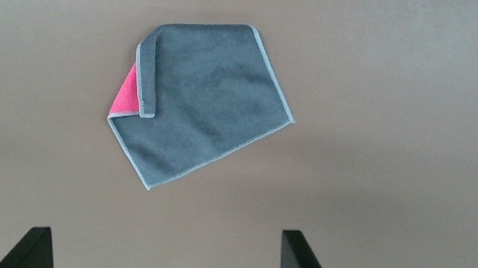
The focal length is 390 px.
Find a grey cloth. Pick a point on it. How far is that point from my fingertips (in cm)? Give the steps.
Where the fingertips would meet: pixel (170, 238), depth ≈ 16.4 cm
Grey cloth: pixel (210, 95), depth ≈ 55.6 cm
Forward = object depth − fingertip depth = 55.6 − 16.4 = 39.2 cm
Right of the fingertips ≈ 3.1 cm
Down from the fingertips ≈ -6.1 cm
Straight-line distance = √(forward² + right² + down²) = √(39.2² + 3.1² + (-6.1)²) = 39.8 cm
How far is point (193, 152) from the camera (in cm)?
56.7
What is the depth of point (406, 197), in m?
0.57
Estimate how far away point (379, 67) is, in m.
0.54
